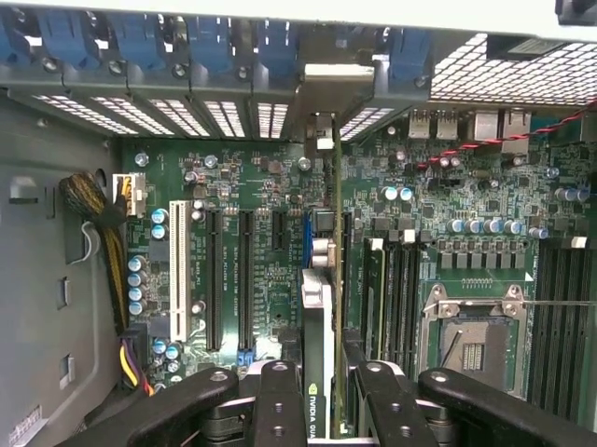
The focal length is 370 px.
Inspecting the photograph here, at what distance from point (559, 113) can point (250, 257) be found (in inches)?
8.15

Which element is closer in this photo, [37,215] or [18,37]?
[18,37]

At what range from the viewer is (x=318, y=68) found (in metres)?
0.118

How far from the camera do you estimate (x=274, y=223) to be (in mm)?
229

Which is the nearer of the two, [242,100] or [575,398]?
[242,100]

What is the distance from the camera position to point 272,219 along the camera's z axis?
228 mm

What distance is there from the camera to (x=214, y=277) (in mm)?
234

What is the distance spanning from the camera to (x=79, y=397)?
18.8 centimetres

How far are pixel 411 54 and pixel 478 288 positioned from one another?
0.627 feet

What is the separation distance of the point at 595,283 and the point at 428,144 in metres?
0.157

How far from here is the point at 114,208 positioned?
172mm

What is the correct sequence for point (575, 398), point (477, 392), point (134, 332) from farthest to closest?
point (575, 398) → point (134, 332) → point (477, 392)

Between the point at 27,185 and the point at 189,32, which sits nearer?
the point at 189,32

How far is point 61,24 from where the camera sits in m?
0.102

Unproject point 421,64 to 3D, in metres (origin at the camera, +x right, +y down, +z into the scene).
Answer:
(0.039, -0.052, 0.116)

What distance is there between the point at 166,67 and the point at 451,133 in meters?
0.174

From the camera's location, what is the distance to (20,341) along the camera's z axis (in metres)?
0.143

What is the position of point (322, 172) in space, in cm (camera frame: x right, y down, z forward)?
(1.6, -3.6, 23.6)

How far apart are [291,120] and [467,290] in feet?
0.569

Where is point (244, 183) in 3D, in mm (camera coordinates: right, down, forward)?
(-33, -28, 234)

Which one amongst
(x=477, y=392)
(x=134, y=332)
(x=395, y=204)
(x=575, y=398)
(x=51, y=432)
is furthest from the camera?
(x=575, y=398)

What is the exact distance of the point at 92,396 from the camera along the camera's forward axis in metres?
0.202

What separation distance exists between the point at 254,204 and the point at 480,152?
0.149 m
